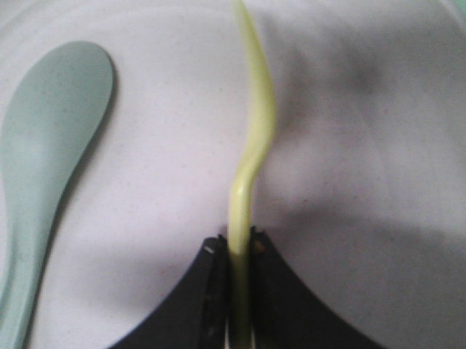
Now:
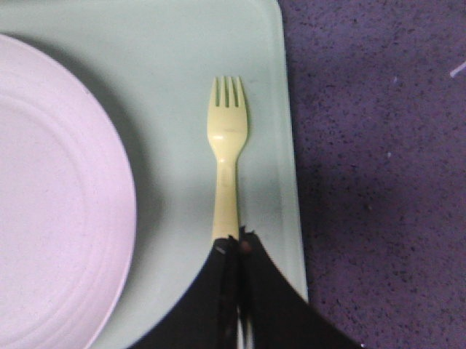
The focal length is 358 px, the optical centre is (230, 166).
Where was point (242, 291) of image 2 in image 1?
on the gripper
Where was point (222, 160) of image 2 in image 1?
out of view
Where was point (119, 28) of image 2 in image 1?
out of view
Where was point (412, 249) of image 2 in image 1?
out of view
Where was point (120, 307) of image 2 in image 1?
out of view
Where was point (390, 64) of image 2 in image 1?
out of view
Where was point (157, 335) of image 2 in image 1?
on the gripper
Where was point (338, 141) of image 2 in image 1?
out of view
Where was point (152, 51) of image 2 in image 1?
out of view
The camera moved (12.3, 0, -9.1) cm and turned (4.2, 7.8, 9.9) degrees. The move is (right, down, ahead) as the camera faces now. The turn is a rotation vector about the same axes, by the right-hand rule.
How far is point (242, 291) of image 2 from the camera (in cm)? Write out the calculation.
Same point in image 1: it moves with the camera, so can't triangulate
Depth by eye ≈ 9.8 cm
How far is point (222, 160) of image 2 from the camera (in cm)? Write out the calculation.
Same point in image 1: out of view, so can't triangulate
Depth by eye ≈ 22.6 cm
